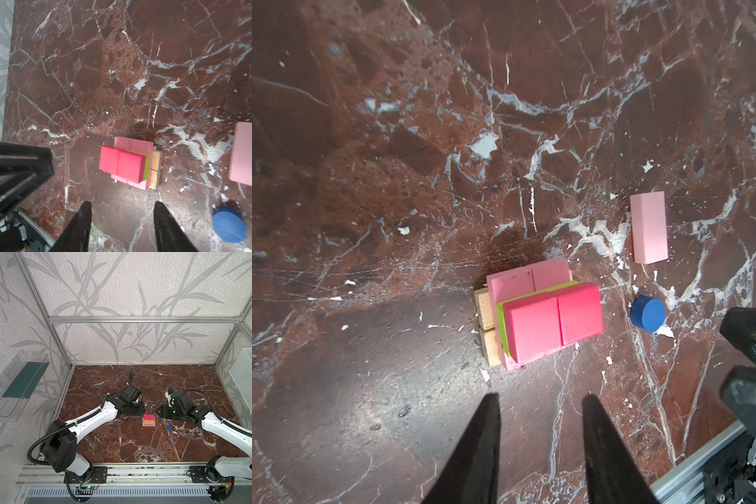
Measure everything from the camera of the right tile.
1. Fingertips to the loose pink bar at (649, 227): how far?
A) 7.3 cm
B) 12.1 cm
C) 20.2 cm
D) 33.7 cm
C) 20.2 cm
